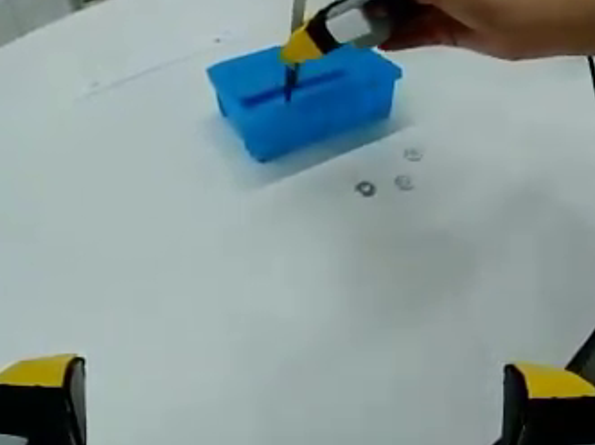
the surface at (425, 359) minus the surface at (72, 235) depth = -7.9 centimeters
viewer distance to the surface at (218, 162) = 35.3 centimeters
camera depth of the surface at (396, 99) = 40.4 centimeters
